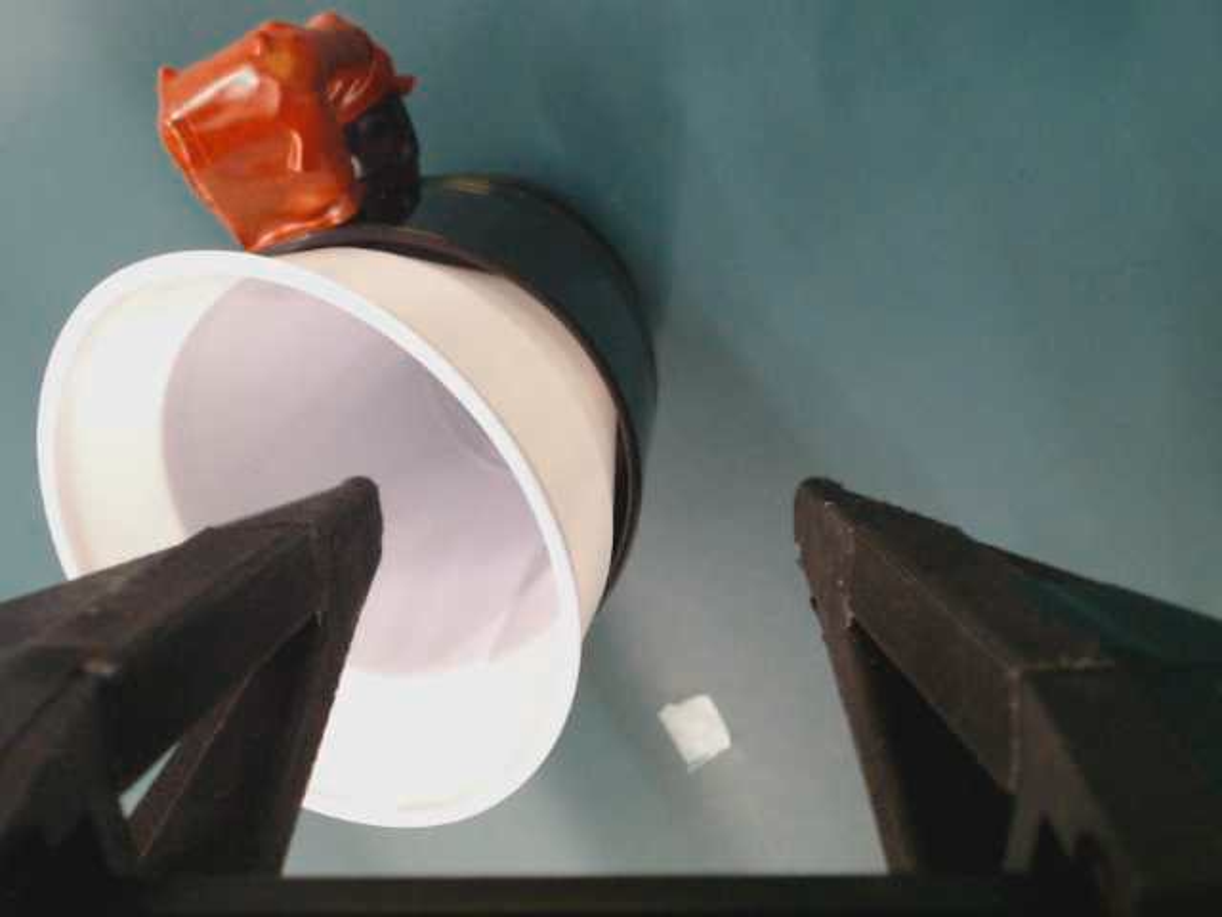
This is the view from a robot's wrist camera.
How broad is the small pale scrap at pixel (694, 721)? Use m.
0.012 meters
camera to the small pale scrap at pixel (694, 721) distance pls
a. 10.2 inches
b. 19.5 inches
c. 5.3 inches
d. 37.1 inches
a
